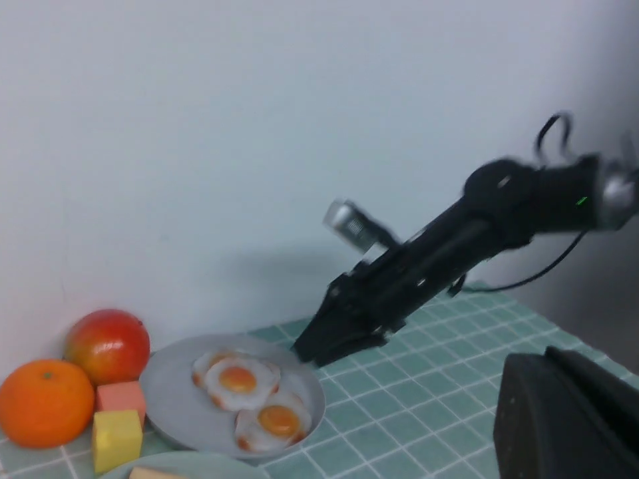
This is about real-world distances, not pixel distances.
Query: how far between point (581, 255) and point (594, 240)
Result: 0.043 m
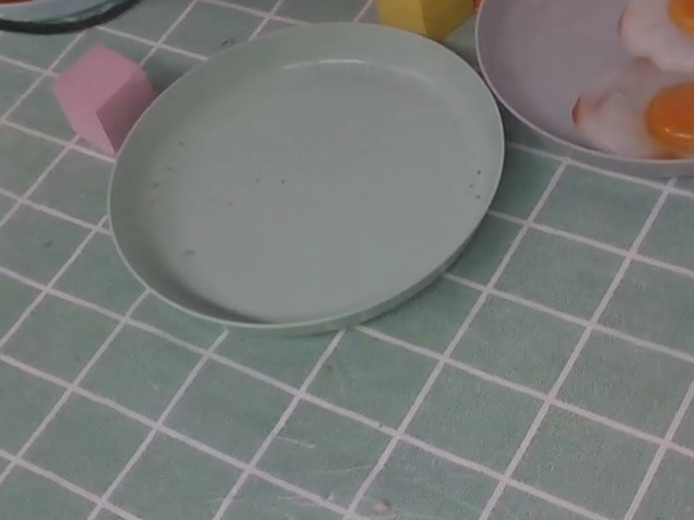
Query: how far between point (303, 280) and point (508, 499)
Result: 0.147 m
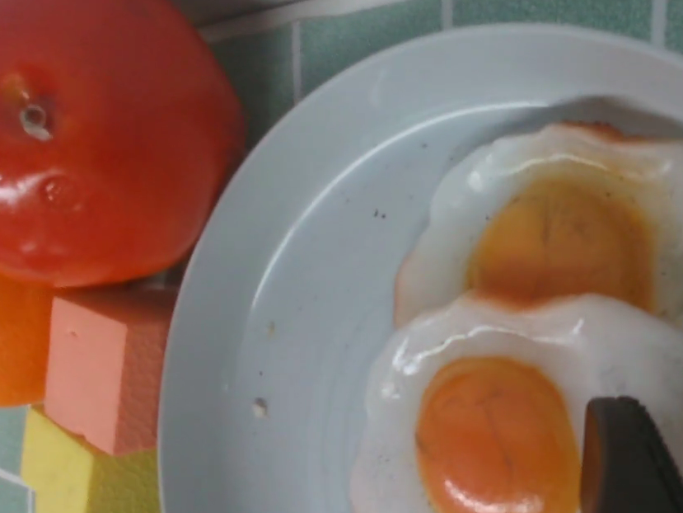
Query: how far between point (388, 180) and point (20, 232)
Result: 0.083 m
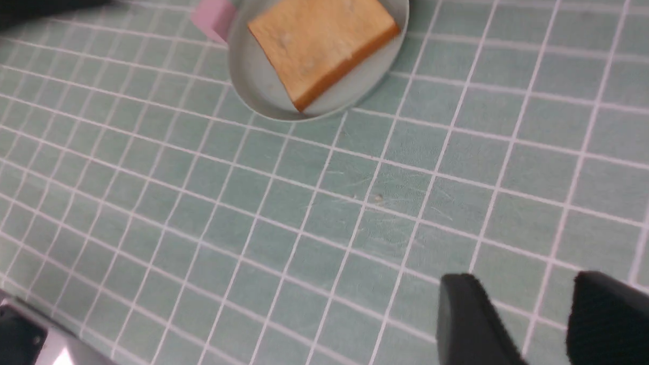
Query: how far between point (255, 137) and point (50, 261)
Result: 0.286 m
